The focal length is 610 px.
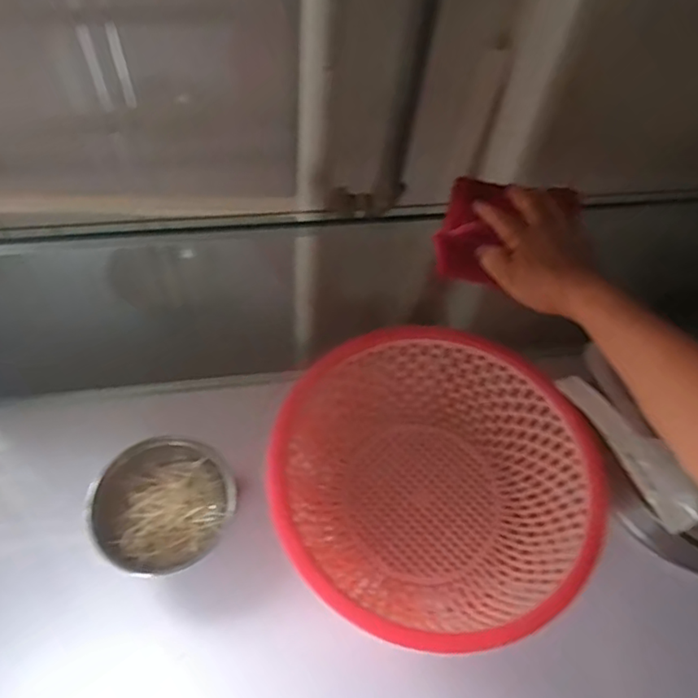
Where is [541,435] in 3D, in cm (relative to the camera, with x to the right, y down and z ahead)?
(22.5, 10.2, 71.3)

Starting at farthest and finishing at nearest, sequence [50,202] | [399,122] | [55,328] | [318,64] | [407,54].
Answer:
[55,328], [50,202], [399,122], [407,54], [318,64]

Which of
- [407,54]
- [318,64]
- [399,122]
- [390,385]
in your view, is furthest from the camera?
[390,385]

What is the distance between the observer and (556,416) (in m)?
0.69

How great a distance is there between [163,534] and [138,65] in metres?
0.72

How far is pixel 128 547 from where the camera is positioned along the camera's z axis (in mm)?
655

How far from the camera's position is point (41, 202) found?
660mm

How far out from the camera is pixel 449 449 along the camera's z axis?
76.1 cm

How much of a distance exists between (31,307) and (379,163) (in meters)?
0.54

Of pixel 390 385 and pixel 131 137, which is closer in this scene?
pixel 131 137

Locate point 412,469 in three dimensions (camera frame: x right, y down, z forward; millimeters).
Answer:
(78, 148, 747)

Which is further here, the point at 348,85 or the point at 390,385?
the point at 390,385

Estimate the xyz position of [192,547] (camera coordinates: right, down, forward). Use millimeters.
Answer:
(-174, 220, 677)

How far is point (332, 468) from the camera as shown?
728 mm

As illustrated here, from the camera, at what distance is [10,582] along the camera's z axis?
0.61m

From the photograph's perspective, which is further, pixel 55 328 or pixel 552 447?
pixel 55 328

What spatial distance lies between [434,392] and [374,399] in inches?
3.06

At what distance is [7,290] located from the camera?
2.694 feet

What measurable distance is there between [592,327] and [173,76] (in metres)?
0.80

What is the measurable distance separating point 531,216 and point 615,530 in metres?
0.42

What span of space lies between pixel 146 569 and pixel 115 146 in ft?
1.53

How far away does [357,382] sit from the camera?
2.436ft

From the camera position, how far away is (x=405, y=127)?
589 mm
